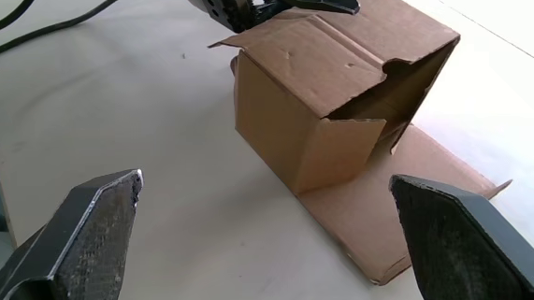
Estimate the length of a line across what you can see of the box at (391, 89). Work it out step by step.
Real size ≈ 12.4 cm
Edge pixels: (282, 181), (457, 35)
Apparent size = √((457 − 282)² + (181 − 35)²) = 228 px
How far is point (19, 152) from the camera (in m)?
0.251
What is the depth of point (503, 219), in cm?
6.9
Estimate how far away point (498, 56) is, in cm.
27.2
